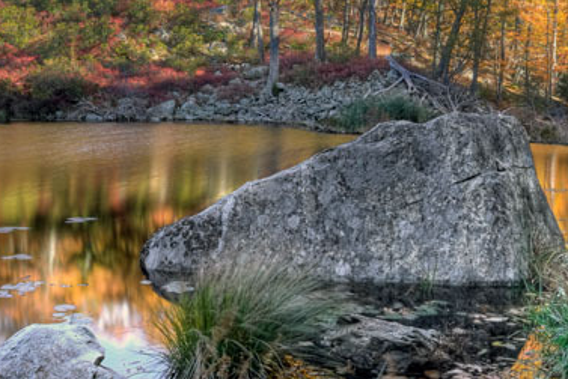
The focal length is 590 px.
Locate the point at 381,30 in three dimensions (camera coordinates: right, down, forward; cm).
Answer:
(667, -1101, 3917)

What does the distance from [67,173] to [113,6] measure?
2438 centimetres

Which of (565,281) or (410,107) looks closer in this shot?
(565,281)

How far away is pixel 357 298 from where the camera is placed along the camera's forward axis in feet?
17.6

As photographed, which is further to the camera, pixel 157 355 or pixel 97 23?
pixel 97 23

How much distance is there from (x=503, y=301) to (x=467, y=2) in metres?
21.7

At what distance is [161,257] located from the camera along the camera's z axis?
608 cm

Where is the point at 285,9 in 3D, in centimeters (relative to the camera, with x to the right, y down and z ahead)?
(9, -1211, 3774)

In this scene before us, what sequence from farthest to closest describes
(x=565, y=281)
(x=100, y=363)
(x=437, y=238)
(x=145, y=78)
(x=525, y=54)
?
(x=525, y=54), (x=145, y=78), (x=437, y=238), (x=565, y=281), (x=100, y=363)

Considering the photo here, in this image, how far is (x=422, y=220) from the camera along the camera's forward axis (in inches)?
237

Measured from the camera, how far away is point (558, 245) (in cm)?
612

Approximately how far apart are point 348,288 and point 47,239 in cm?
377

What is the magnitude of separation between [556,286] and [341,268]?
6.28 feet

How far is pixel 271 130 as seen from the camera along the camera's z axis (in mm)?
21806

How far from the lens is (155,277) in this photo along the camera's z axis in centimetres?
587

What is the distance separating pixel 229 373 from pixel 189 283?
2.14 m

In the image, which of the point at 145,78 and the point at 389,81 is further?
the point at 145,78

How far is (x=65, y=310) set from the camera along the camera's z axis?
493 centimetres

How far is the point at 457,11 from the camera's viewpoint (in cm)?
2603

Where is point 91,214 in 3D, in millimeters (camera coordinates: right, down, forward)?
(-2852, 322, 8640)

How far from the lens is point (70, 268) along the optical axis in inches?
240

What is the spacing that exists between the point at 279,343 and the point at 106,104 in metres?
24.5

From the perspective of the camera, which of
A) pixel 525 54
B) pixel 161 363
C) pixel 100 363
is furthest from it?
pixel 525 54
